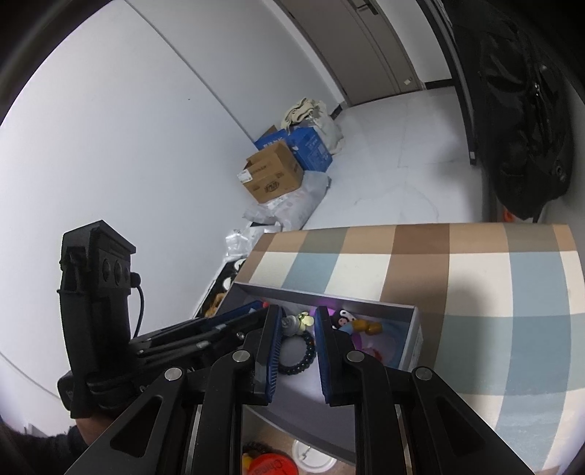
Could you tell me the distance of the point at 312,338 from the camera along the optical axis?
8.05 inches

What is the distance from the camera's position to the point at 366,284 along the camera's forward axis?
0.218 metres

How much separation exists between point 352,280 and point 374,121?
173.5 cm

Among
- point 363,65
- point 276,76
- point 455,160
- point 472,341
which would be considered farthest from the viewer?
point 363,65

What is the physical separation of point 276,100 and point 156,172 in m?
1.044

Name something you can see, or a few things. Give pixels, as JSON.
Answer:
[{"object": "red lid", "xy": [272, 466]}, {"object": "grey-and-yellow charm", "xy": [298, 322]}, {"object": "bracelet", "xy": [305, 356]}]

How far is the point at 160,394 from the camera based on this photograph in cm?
5.0

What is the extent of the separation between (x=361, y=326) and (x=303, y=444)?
0.386 ft

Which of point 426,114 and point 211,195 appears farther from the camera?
point 426,114

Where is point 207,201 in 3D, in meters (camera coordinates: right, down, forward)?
(-0.451, -0.260, 1.035)

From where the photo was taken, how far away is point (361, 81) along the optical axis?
5.670 ft

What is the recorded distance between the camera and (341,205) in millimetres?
1042

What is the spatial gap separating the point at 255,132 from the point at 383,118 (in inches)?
39.62

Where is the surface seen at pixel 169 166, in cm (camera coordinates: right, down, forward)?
(-59.6, -40.5, 85.9)

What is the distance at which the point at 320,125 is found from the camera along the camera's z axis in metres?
1.268

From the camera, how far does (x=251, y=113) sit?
3.938ft

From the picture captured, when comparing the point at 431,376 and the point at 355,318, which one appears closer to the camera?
the point at 431,376

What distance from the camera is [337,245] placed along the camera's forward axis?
274 millimetres
